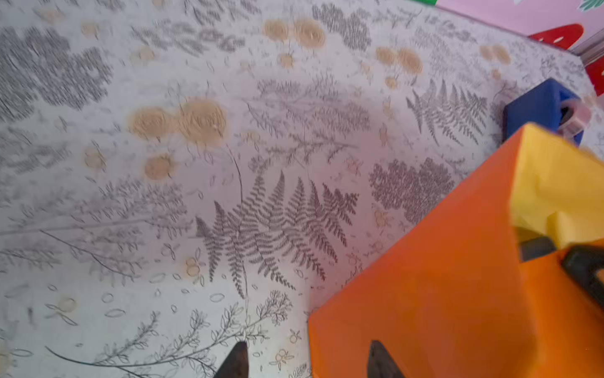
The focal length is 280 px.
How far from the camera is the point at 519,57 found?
47.3 centimetres

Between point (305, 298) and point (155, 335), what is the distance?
110 mm

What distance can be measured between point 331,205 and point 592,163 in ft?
0.585

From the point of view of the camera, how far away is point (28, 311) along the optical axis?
178 millimetres

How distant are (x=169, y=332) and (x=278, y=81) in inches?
8.96

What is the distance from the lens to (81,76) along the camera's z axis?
23.2 cm

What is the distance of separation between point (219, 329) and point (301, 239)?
90mm

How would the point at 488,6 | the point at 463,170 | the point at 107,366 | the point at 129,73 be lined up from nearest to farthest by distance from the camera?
1. the point at 107,366
2. the point at 129,73
3. the point at 463,170
4. the point at 488,6

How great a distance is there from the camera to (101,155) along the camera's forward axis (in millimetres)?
219

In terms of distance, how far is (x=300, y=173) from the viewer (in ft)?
0.870

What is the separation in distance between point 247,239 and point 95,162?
4.89 inches

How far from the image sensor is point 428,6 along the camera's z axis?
0.431 metres

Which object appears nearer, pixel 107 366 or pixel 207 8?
pixel 107 366

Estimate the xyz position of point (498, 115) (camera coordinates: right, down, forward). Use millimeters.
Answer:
(286, -99, 398)

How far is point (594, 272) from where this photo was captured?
14.7cm

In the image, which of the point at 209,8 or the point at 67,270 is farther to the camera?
the point at 209,8

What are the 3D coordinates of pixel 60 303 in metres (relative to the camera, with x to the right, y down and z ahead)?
(-0.154, 0.069, 0.184)

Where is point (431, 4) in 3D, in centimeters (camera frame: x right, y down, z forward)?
(21.9, -28.9, 46.7)

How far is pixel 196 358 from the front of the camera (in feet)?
0.643

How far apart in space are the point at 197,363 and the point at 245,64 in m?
0.246

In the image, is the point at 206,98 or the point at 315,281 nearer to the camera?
the point at 315,281

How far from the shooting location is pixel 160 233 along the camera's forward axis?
0.214 m

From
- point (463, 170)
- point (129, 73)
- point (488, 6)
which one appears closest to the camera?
point (129, 73)
